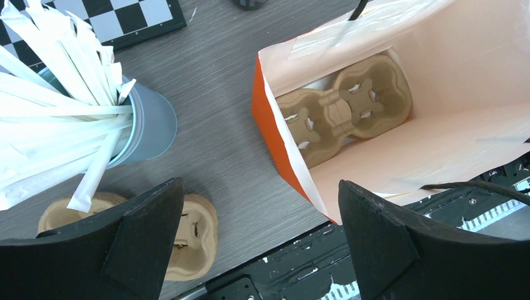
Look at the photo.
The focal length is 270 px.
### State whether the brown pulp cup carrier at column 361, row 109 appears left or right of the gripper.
That's right.

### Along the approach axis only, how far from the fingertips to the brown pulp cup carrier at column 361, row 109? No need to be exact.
About 24 centimeters.

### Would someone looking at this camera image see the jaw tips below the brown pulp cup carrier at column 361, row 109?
Yes.

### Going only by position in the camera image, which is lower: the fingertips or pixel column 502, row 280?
Pixel column 502, row 280 is lower in the camera image.

